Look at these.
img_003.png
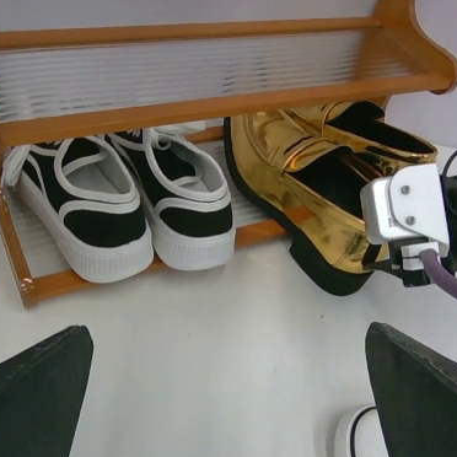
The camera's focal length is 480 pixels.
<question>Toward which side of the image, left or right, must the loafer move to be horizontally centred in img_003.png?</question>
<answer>left</answer>
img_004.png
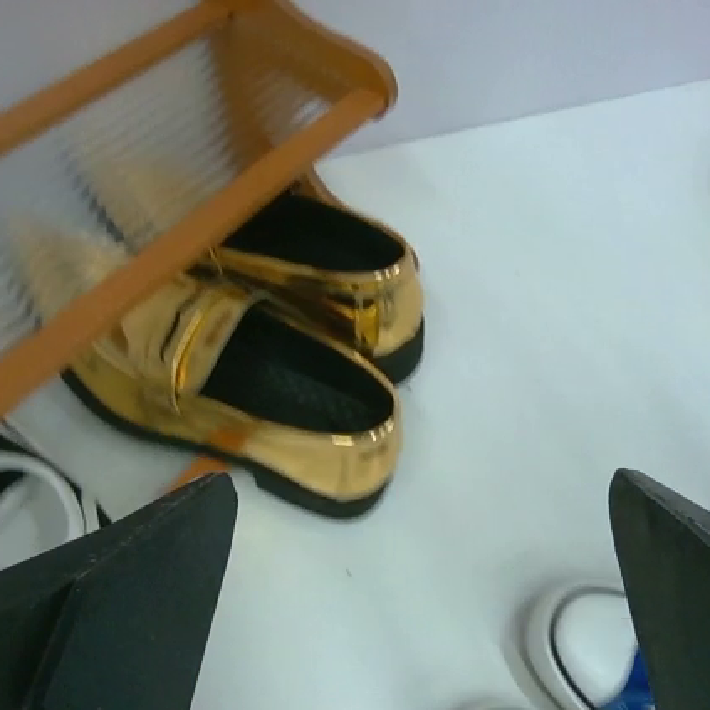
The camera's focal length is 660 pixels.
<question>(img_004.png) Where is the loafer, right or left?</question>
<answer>left</answer>
